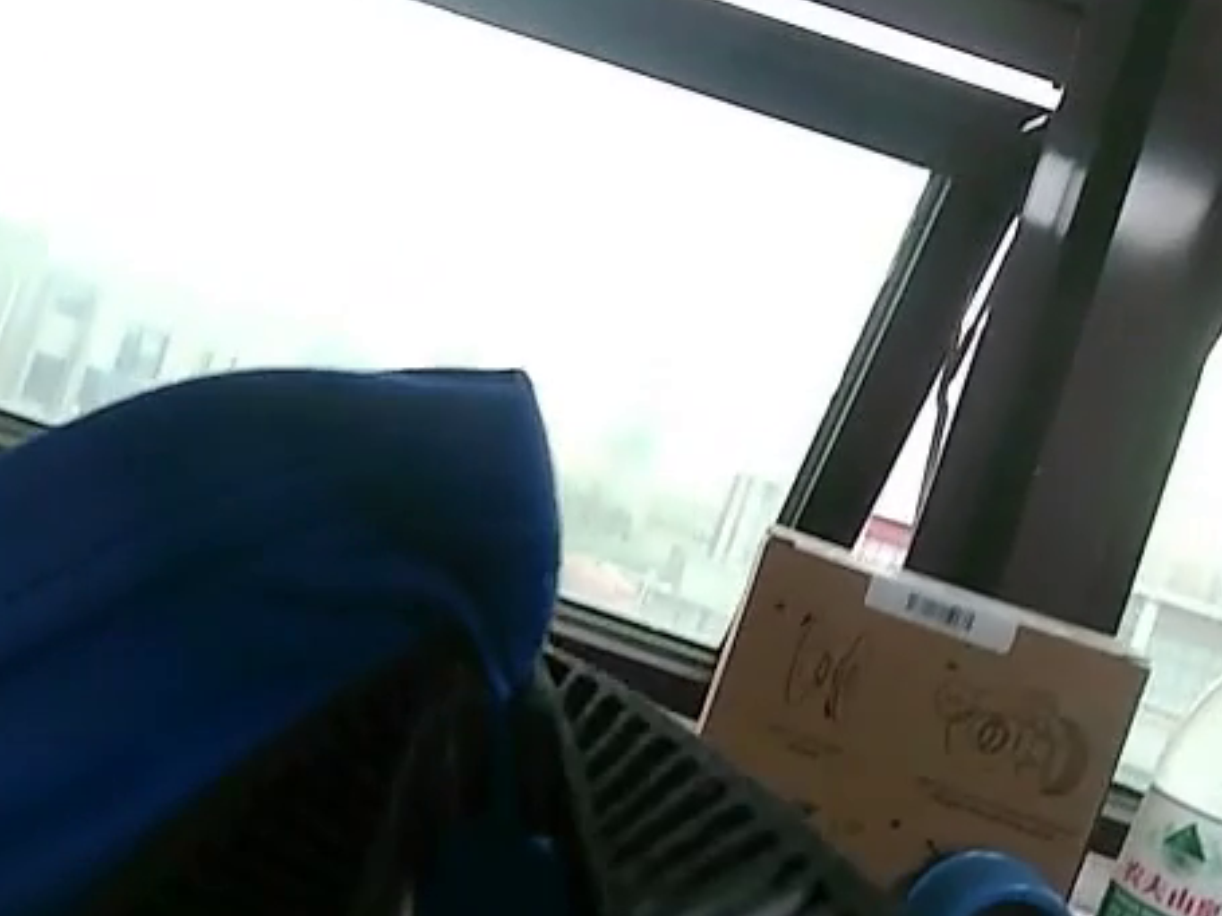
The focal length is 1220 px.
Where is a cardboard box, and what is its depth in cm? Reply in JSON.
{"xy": [935, 718], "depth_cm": 59.3}
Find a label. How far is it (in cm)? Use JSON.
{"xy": [1188, 877], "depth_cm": 59.3}
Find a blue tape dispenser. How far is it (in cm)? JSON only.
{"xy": [984, 911], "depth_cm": 56.4}
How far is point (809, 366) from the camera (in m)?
0.872
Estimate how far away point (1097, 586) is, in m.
0.700
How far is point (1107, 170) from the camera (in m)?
0.698
